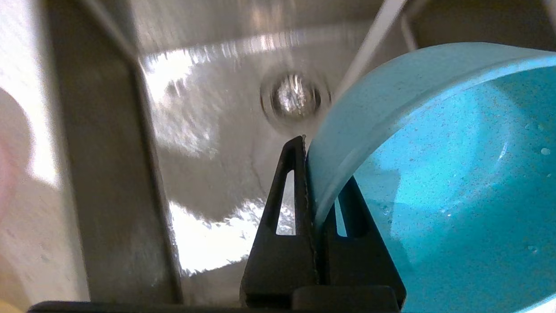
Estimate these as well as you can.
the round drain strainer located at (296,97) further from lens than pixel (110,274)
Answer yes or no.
Yes.

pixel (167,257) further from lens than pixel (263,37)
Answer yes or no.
No.

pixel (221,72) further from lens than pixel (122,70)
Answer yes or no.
Yes.

